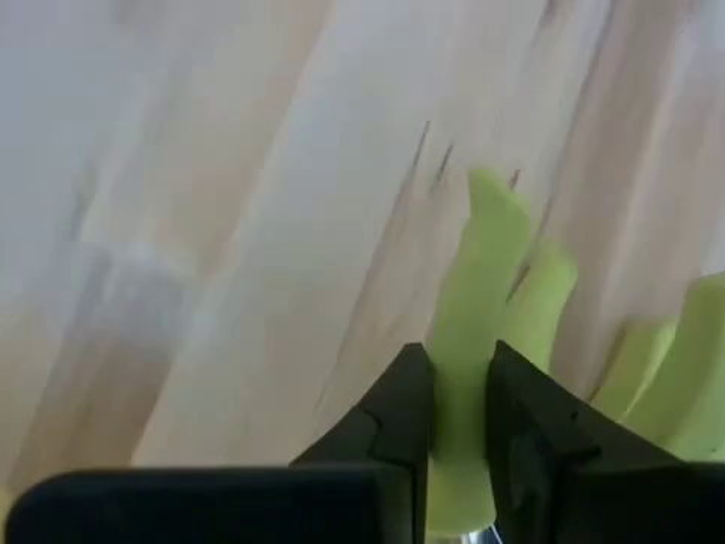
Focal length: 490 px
What is the distance between the camera and the surface at (242, 263)? No need to be exact. Don't use digits. Fifteen centimetres.
Give me the range from the camera to the surface at (475, 370). No need to be exact. Don't use digits. Nine centimetres.
What's the distance from my viewpoint to the surface at (552, 97)? No need to be exact. Don't use digits. Eighteen centimetres.
If I drew a straight line from the surface at (636, 176) to the surface at (552, 97), how long would it be? No need to be exact. Don't use digits. Five centimetres.
